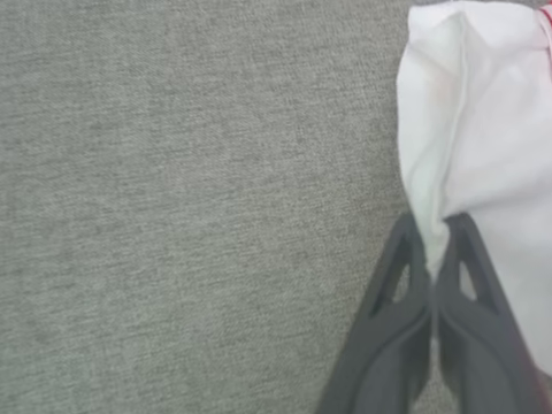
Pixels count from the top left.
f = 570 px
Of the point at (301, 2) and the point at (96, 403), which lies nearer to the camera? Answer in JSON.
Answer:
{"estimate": "point at (96, 403)"}
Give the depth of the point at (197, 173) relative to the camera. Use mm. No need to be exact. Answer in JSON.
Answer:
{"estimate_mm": 200}
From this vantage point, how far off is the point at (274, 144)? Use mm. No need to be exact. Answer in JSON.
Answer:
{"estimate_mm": 201}
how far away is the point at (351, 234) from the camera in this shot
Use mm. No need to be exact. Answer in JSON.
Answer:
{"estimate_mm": 192}
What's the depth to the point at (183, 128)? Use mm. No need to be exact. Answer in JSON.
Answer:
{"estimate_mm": 204}
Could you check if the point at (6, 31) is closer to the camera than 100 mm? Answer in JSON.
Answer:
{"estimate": false}
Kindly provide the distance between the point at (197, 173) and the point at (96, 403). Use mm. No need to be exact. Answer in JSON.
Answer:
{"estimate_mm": 74}
